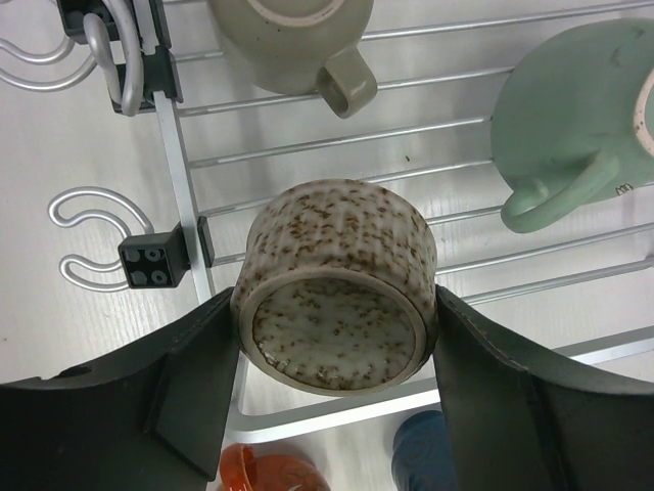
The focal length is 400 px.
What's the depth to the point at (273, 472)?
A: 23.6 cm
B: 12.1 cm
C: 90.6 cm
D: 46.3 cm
A
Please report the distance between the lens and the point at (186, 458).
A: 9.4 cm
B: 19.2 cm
A
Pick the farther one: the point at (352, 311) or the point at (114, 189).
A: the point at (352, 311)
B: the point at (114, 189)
B
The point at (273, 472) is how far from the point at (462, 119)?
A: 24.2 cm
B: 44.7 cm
A
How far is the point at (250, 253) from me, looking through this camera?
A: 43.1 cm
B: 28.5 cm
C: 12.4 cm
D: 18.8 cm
C
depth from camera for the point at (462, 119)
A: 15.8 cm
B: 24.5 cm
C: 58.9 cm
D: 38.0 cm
B
